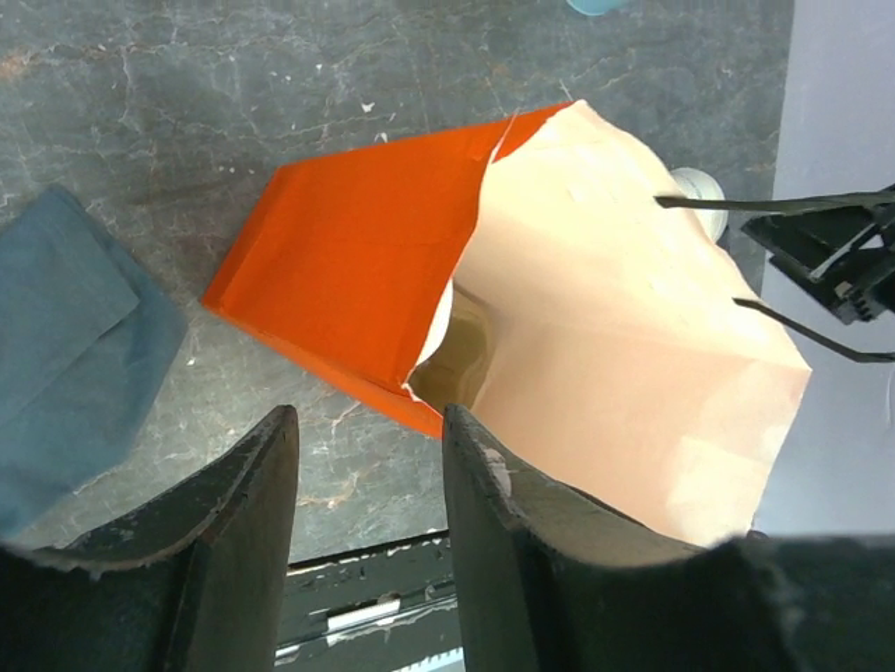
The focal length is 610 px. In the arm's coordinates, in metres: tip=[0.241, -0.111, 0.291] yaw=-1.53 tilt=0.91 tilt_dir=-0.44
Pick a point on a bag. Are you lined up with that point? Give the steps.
Bag: pixel (631, 378)
Where the gripper would land, going straight down: (151, 328)
Gap right in the image ≈ 0.244 m
Gap up in the image ≈ -0.030 m
Image right, in the arm's axes = (cos(yaw), sin(yaw)) = (cos(-1.53), sin(-1.53)) = (0.041, -0.999)
Image up, in the arm's axes = (-sin(yaw), cos(yaw)) = (0.999, 0.041)
Move = gap right × image right + gap up × image up = 0.244 × (0.041, -0.999) + (-0.030) × (0.999, 0.041) = (-0.020, -0.245) m
New position = tip + move = (0.241, -0.111) + (-0.020, -0.245) = (0.221, -0.356) m
Distance to move = √((-0.020)² + (-0.245)²) = 0.246 m
Lined up (within 0.02 m)? 0.246 ≥ 0.02, so no
